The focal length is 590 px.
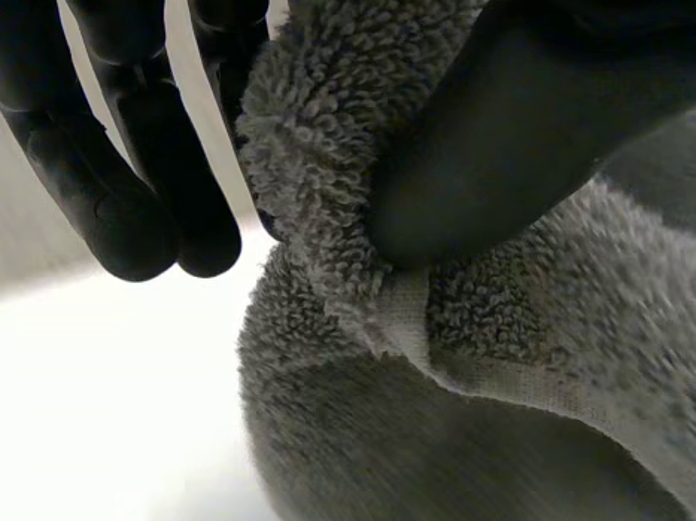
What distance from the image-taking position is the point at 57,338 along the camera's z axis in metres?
0.49

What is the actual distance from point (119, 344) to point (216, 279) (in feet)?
0.41

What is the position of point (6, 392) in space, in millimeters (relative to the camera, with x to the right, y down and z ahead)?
(-256, 99, 416)

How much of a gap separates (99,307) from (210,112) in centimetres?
26.4

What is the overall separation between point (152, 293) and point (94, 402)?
181mm

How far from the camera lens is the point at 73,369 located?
0.43m

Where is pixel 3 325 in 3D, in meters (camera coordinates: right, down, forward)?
(-0.341, 0.064, 0.552)

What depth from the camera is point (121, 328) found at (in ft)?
1.59

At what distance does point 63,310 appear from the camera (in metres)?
0.56

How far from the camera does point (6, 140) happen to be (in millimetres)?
622

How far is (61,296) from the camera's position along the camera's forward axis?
23.56 inches

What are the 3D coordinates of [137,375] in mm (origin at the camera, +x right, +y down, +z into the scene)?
(-150, 83, 405)

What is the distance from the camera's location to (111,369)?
16.53 inches

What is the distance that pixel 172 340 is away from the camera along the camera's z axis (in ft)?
1.47

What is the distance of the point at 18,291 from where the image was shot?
651mm
